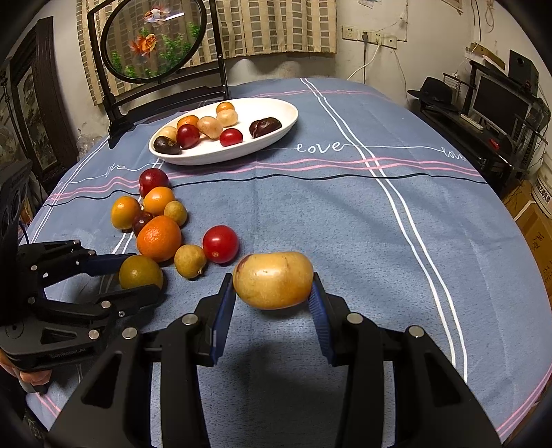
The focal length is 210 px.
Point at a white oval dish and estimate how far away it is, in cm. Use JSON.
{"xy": [276, 131], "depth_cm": 25.4}
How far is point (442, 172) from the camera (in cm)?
21.9
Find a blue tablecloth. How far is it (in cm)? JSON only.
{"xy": [344, 214], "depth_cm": 19.3}
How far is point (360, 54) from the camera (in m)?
0.808
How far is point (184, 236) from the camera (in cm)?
19.7
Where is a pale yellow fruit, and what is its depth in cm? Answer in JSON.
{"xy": [273, 279], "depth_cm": 10.1}
